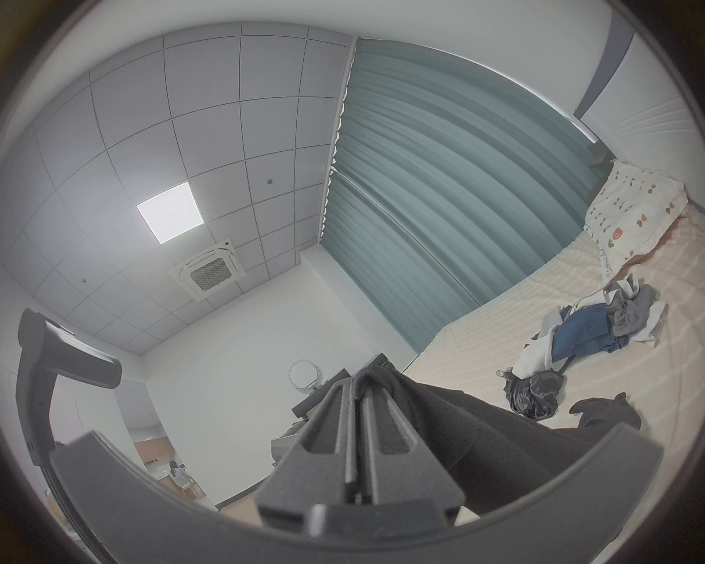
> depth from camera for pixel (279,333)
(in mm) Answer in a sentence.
The distance from the camera to pixel (279,333) is 3171 millimetres.
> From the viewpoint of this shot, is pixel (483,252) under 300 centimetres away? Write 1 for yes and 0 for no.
1
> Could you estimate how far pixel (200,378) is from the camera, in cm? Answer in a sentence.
The camera is separated from pixel (200,378) by 249.9 centimetres.
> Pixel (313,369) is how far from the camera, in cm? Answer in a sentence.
Pixel (313,369) lies at roughly 297.3 centimetres from the camera.
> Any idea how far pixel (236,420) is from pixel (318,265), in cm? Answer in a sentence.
The direct distance between pixel (236,420) and pixel (318,265) works out to 309.5 centimetres.
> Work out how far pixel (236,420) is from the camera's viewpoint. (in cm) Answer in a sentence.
In this image, the depth of pixel (236,420) is roughly 234.2 centimetres.
